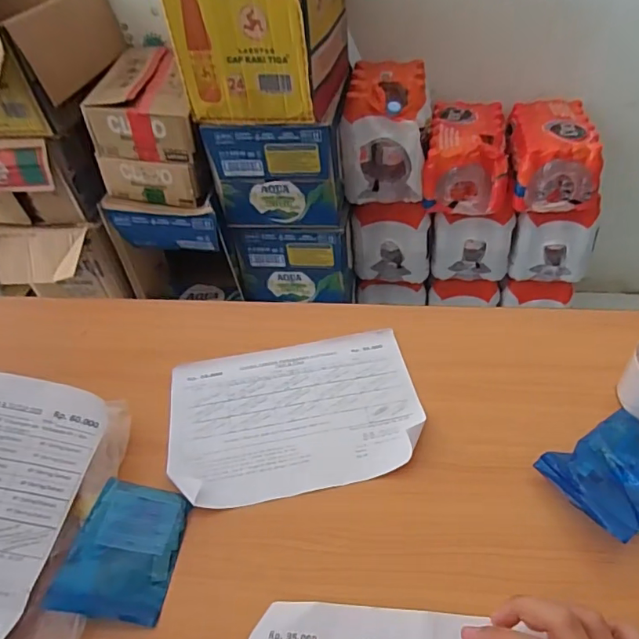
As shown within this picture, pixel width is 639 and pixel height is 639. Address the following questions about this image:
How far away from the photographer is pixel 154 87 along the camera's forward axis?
4.161ft

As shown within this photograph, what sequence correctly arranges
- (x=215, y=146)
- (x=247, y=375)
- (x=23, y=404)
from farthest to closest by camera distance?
(x=215, y=146)
(x=247, y=375)
(x=23, y=404)

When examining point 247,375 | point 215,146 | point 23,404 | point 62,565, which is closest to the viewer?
point 62,565

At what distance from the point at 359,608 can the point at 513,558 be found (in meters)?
0.122

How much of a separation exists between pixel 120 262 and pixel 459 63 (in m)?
1.070

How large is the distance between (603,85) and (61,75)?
135.0 cm

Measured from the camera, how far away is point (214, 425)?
43.5 centimetres

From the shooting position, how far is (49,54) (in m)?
1.198

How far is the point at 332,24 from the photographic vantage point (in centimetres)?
118.3

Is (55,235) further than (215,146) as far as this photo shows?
Yes

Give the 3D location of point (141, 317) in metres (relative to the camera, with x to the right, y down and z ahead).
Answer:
(-0.255, 0.006, 0.778)

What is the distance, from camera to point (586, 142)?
1.181m

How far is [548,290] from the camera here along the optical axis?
1381 mm

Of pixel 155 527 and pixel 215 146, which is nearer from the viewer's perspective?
pixel 155 527

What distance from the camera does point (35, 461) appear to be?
0.373 m

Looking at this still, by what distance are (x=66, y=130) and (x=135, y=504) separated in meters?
1.120

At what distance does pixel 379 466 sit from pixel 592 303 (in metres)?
1.508

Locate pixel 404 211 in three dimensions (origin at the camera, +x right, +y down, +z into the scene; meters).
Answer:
(0.223, -0.258, 1.297)

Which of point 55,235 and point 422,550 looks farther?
point 55,235

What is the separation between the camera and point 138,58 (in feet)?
4.573

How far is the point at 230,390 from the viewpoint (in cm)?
46.6

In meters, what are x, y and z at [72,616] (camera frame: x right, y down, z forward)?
(-0.157, 0.193, 0.313)

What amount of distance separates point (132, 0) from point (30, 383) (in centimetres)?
135.0
